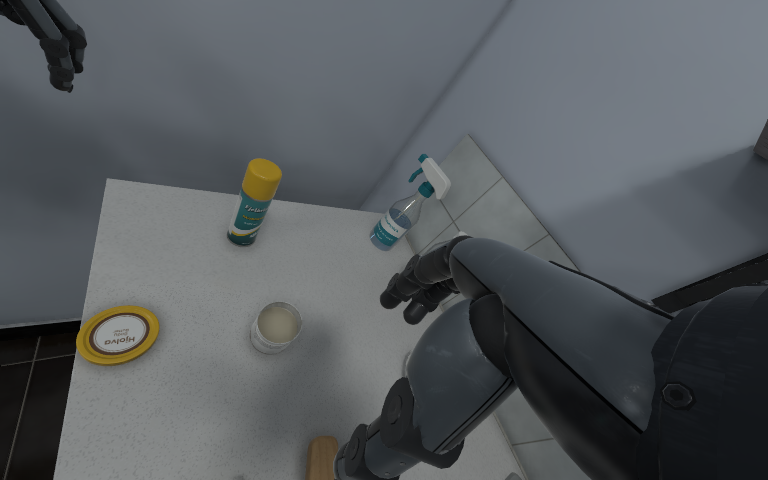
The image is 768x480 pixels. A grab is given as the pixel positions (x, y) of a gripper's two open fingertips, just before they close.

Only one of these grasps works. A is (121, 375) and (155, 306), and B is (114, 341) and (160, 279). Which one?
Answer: A

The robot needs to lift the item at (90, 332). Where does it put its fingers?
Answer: [[63, 350], [169, 323]]

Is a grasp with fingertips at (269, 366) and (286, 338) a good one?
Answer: Yes

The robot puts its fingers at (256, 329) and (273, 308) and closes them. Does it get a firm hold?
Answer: No

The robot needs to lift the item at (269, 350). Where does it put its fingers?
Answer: [[238, 327], [284, 362]]

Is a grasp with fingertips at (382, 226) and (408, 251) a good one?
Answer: No

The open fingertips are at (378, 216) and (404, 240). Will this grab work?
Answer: Yes

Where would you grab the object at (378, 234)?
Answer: [[380, 214], [402, 241]]

